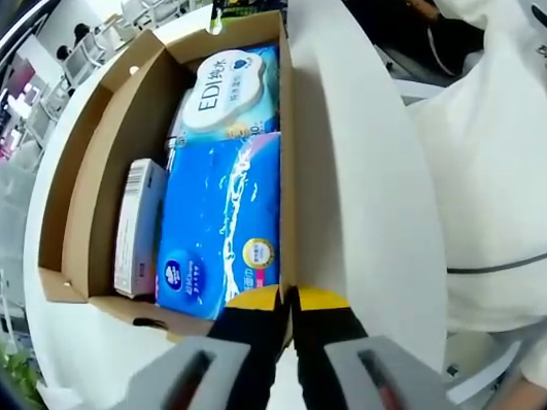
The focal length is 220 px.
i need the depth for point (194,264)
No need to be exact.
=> 13 centimeters
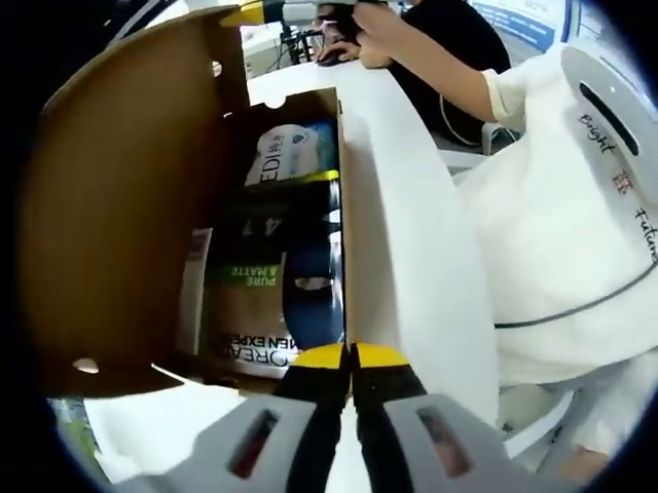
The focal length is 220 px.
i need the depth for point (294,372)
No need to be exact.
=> 8 centimeters
